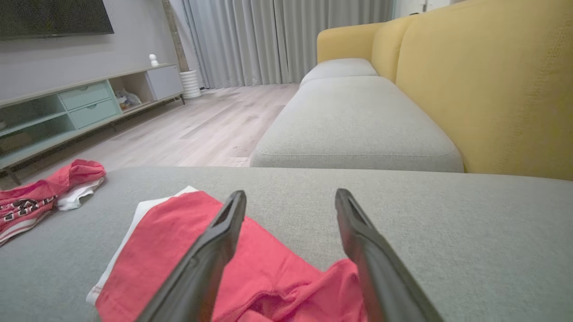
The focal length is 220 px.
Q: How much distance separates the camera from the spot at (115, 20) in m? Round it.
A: approx. 2.3 m
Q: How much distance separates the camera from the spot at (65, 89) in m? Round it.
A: approx. 1.6 m
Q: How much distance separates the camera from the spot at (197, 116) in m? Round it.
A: approx. 2.3 m
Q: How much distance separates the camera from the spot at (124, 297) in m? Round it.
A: approx. 0.2 m
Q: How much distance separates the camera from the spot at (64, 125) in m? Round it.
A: approx. 1.7 m
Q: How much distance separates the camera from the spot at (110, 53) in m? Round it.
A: approx. 2.3 m
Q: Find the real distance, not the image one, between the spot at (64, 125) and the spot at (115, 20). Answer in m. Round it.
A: approx. 1.4 m
